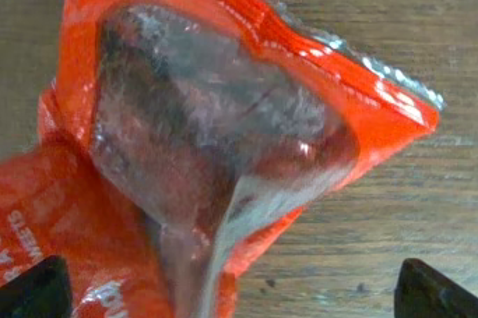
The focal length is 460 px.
What is the remaining forward travel for the fingers to reach the crinkled red packet at (x=37, y=208) in millimetres? 17 mm ahead.
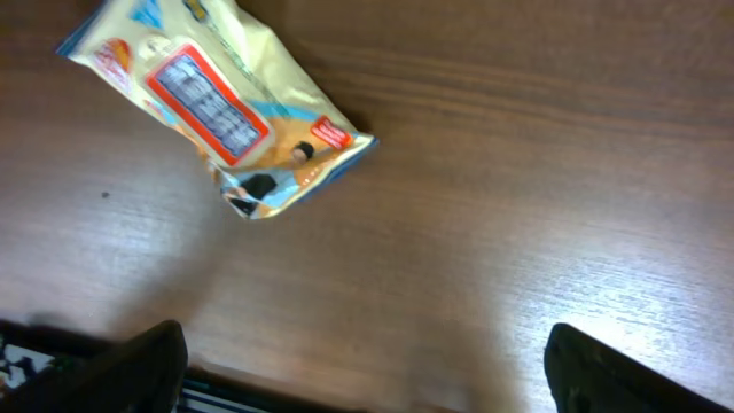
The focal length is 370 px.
What is the remaining forward travel for the fingers to reach the snack packet at (x=197, y=62) in millimetres? 213 mm ahead.
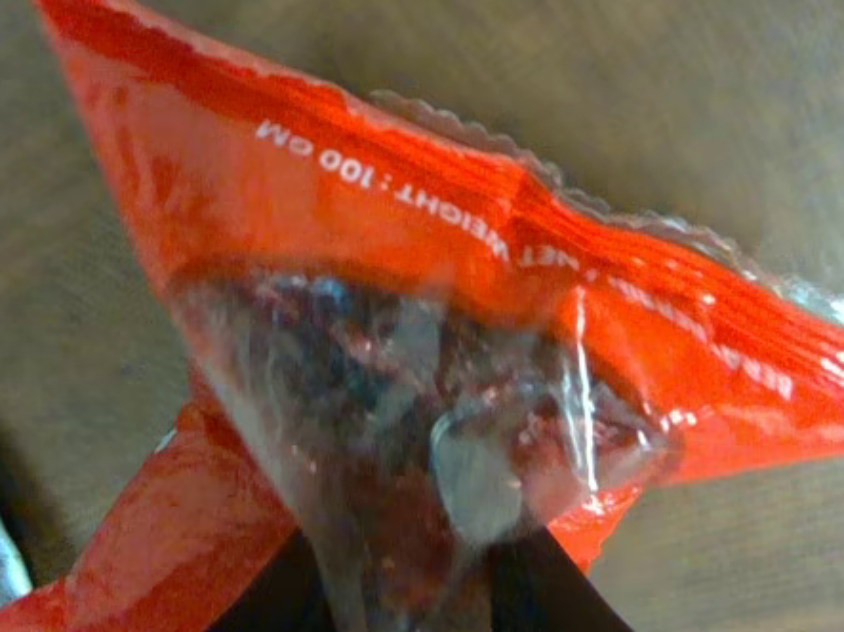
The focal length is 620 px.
What is the remaining forward travel for the fingers to reach the crinkled red packet at (x=296, y=198) in millimetres? 25 mm ahead.
